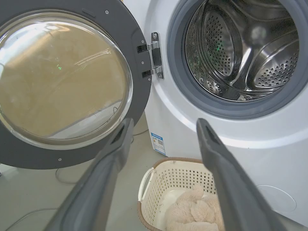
- I want to know how far the spot at (118,21) is from the door at (53,80). I need it in centimetres. Reply in plain English.
- Straight-line distance, the spot at (118,21) to the door at (53,80): 20.2 cm.
- More than 20 cm between the camera and the door at (53,80)? Write 1 for yes and 0 for no.
- 1
- How far does the spot at (24,81) lie from the point of view of this shot? I need it in centimetres. Use a full sentence.
- Measured from the camera, the spot at (24,81) is 31.8 cm away.
- I'm trying to figure out if the spot at (236,31) or the spot at (275,105) is closer to the camera. Which? Use a full sentence.
- When the spot at (236,31) and the spot at (275,105) are compared by distance to the camera, the closer is the spot at (275,105).
- Tell me if the spot at (67,169) is farther away than the spot at (167,52). Write 1 for yes and 0 for no.
- 1
- Looking at this photo, is the spot at (118,21) or the spot at (198,99) farther from where the picture was taken? Use a full sentence.
- Of the spot at (118,21) and the spot at (198,99), the one sitting further away is the spot at (198,99).
